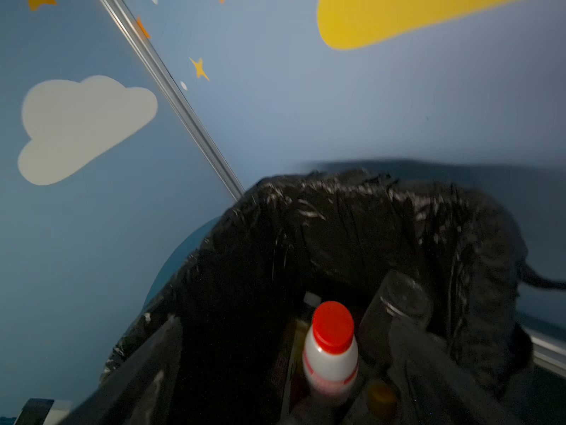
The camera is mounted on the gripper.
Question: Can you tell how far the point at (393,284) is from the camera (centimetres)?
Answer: 29.6 centimetres

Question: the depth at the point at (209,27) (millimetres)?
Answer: 369 millimetres

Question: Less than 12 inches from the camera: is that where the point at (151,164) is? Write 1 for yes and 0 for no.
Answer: 0

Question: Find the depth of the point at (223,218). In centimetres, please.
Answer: 33.5 centimetres

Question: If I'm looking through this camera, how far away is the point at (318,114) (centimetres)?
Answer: 36.0 centimetres

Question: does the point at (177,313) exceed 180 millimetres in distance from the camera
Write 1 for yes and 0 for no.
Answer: 1

